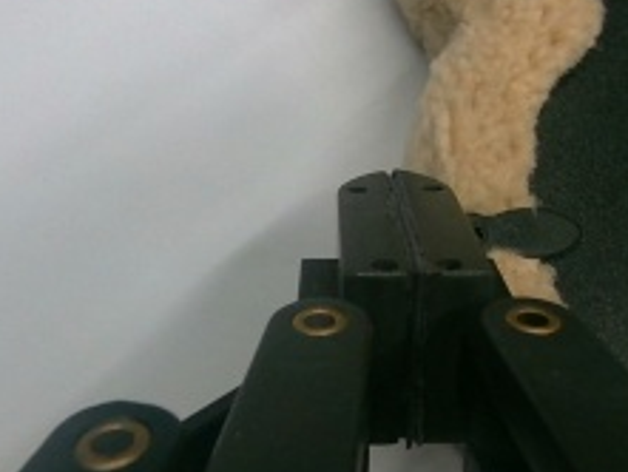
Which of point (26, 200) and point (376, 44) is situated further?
point (376, 44)

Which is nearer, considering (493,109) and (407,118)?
(493,109)

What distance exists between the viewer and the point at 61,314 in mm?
112

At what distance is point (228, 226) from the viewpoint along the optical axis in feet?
0.400

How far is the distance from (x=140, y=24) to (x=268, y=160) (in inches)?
1.68

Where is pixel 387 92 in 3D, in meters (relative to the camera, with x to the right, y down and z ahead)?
(0.016, -0.032, 0.137)

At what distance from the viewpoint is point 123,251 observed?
0.118 metres

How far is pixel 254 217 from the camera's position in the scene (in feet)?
0.403

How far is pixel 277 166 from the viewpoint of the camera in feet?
0.419

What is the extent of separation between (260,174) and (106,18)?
0.050 m

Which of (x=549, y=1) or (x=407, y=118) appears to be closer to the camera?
(x=549, y=1)

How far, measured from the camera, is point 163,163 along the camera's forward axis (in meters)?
0.125

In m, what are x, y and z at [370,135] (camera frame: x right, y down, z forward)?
(0.012, -0.022, 0.132)

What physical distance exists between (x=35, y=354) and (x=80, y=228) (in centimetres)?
2.4

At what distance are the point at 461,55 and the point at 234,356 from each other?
68mm

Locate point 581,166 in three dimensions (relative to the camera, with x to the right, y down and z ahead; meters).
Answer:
(0.047, -0.012, 0.106)

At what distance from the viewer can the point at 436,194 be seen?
0.096 metres

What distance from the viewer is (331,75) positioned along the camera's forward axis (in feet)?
0.450

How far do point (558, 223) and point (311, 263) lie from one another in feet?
0.137

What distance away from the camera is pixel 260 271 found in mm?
119

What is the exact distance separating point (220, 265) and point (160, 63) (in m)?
0.047
